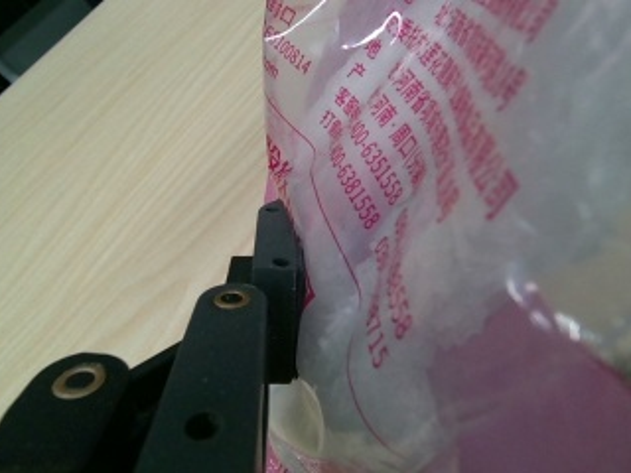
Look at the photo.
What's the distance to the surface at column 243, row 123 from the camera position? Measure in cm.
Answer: Approximately 23.8 cm.
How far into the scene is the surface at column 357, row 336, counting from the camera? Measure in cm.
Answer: Approximately 8.0 cm.
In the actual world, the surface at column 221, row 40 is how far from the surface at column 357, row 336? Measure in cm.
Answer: Approximately 27.5 cm.
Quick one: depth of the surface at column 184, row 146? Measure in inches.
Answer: Approximately 9.7 in.
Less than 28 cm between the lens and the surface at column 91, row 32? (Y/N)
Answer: N.
